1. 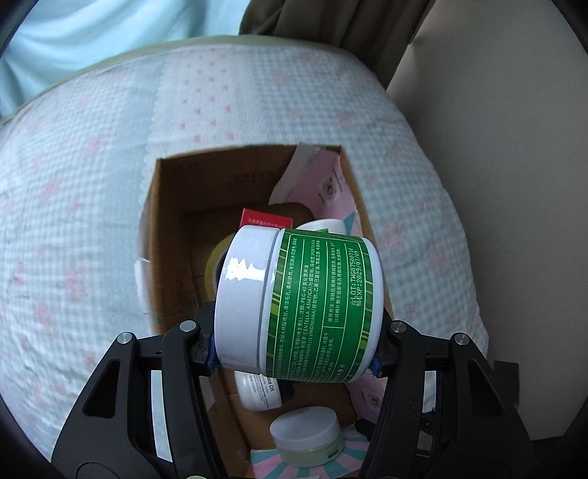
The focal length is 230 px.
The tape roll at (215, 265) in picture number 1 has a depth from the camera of 20.2 centimeters.
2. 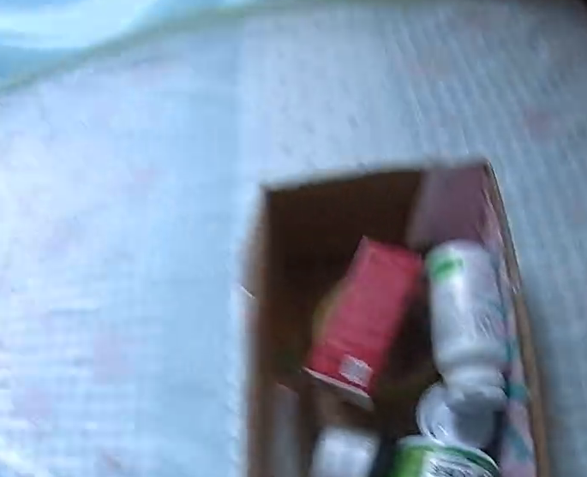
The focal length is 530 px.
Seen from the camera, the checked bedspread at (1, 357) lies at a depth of 38.2 centimeters.
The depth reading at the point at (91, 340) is 36.8 centimeters.
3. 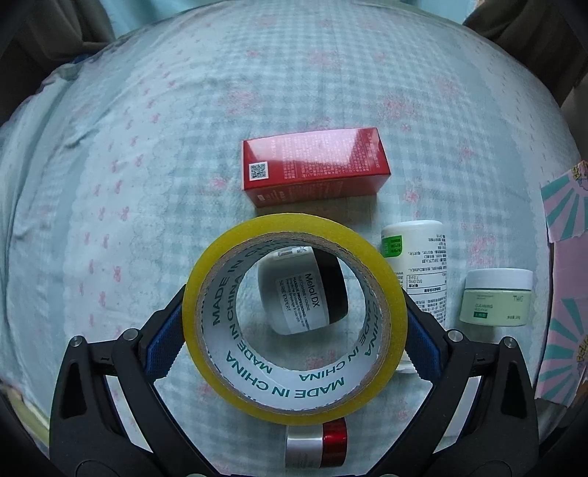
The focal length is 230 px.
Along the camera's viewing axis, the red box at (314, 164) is 15.4 centimeters out.
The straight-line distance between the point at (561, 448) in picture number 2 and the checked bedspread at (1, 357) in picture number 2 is 41.2 centimeters.
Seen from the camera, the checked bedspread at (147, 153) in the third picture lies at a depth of 20.7 centimeters.
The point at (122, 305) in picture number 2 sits 37.7 centimeters from the camera.
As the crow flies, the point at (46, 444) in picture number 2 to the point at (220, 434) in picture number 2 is 13.7 centimeters.
